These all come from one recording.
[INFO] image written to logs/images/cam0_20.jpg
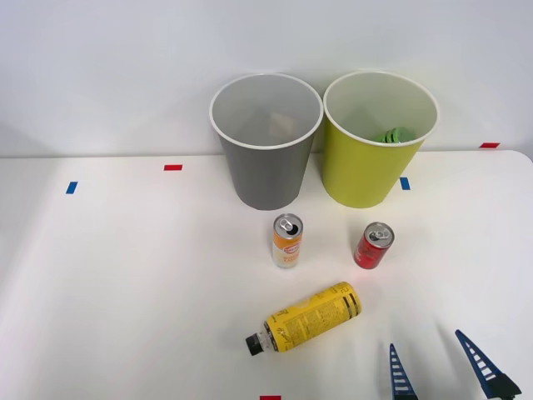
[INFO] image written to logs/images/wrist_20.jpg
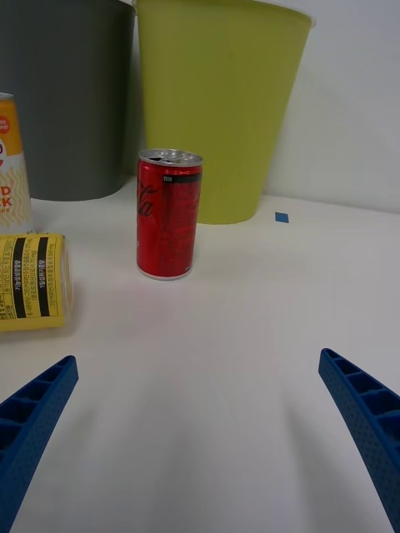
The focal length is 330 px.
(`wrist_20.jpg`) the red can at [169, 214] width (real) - 5.0 cm.
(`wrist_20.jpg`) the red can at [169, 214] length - 11.1 cm.
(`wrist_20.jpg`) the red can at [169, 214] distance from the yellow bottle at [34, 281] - 11.3 cm.
